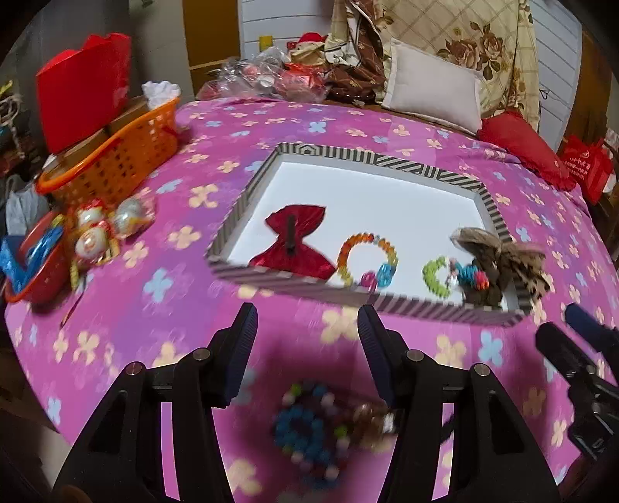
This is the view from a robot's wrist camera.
**Question:** Estimate the camera's range to the red bow near <294, 239>. [cm] A rough figure will do. Return JSON.
**Answer:** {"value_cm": 23}

**Question:** Give the depth of the orange basket near <116, 162> relative to the camera. [cm] A rough figure will do. Return JSON.
**Answer:** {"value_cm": 27}

**Question:** Less than 10 cm between the lens and the striped tray near <271, 280>? Return JSON.
**Answer:** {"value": false}

**Question:** Which has the larger distance to the camera, pixel <124, 233> or pixel <217, 312>? Return JSON.
**Answer:** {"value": "pixel <124, 233>"}

**Question:** Say whether pixel <342, 426> sits closer to the lens than pixel <204, 86> does. Return JSON.
**Answer:** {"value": true}

**Question:** Pixel <221, 365> and pixel <193, 81>: which one is nearer to the camera? Return JSON.
**Answer:** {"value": "pixel <221, 365>"}

**Question:** I'd like to know the distance between the orange basket near <116, 162> and the red bow near <294, 239>. [cm] A rough figure will do. Return JSON.
**Answer:** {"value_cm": 32}

